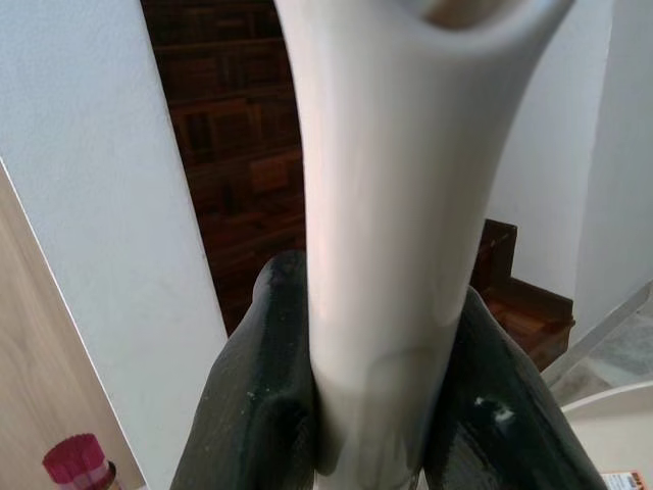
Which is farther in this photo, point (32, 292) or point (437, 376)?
point (32, 292)

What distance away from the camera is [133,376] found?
473 millimetres

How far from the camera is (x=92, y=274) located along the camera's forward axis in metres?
0.419

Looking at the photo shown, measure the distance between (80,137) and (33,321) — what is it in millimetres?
616

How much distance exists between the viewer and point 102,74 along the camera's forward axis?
1.230 ft

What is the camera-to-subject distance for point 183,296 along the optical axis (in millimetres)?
476

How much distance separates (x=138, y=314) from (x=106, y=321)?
1.22 inches

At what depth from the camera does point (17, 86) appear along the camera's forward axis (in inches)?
13.61

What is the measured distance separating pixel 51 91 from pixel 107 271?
174mm

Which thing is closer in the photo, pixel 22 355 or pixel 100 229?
pixel 100 229

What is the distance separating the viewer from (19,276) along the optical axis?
78.3cm

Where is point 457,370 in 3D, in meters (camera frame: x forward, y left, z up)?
(0.060, -0.018, -0.018)

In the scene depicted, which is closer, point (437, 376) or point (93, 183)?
point (437, 376)

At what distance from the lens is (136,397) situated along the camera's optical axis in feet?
1.581

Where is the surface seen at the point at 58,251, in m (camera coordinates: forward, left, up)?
(0.398, 0.262, -0.008)

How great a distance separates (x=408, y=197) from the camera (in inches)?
2.38

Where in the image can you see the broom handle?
[378,203]

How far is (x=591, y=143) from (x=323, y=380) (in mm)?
1095
